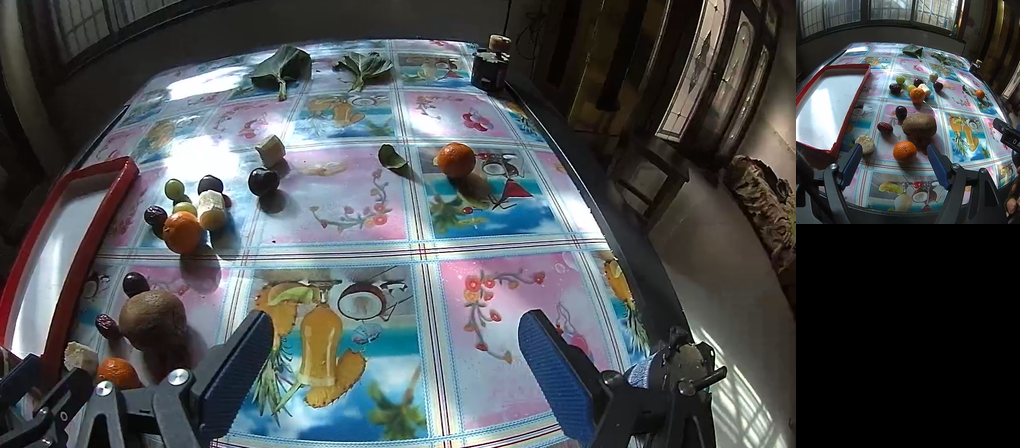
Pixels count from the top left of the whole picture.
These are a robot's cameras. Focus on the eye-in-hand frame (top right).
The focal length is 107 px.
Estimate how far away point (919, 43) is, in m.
1.102
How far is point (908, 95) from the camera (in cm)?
27.2
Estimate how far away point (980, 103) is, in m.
0.282
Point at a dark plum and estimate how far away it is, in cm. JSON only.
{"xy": [901, 111], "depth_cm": 20.7}
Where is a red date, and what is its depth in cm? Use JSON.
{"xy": [885, 127], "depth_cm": 18.5}
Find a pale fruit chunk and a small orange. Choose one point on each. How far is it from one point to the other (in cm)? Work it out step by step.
Pale fruit chunk: at (865, 144), depth ≈ 16.2 cm
Small orange: at (904, 151), depth ≈ 14.7 cm
Difference across the image ≈ 6.1 cm
Depth difference = 16.2 - 14.7 = 1.5 cm
Straight-line distance = sqrt(difference across the image^2 + depth difference^2) = sqrt(6.1^2 + 1.5^2) = 6.3 cm
